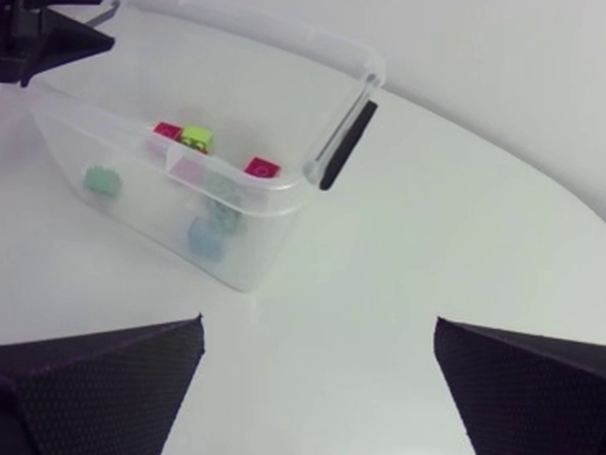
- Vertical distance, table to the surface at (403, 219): 0.0 cm
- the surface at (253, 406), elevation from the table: 0.0 cm
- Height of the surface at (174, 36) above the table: 12.9 cm
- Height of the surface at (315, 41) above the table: 16.9 cm
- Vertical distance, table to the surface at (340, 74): 15.0 cm
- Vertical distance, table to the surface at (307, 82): 12.8 cm
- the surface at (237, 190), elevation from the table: 17.0 cm
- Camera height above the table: 31.5 cm
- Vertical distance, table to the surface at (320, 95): 12.2 cm
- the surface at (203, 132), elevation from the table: 3.2 cm
